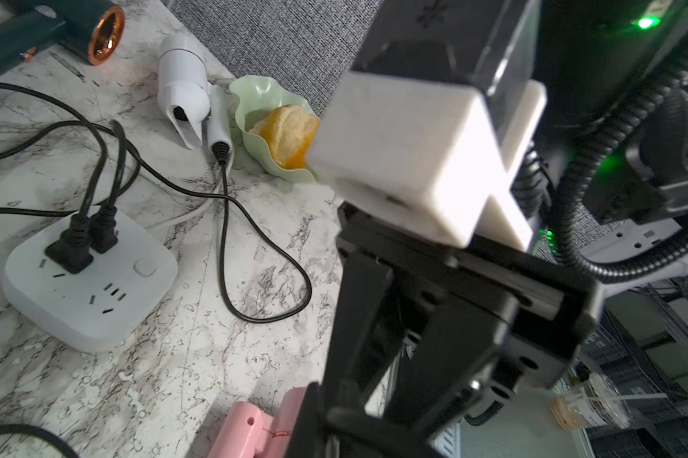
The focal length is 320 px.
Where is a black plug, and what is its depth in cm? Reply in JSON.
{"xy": [70, 251], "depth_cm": 23.3}
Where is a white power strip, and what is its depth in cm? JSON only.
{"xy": [88, 307], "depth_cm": 23.5}
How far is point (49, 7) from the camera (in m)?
0.35
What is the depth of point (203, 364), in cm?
29.2
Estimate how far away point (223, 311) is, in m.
0.34
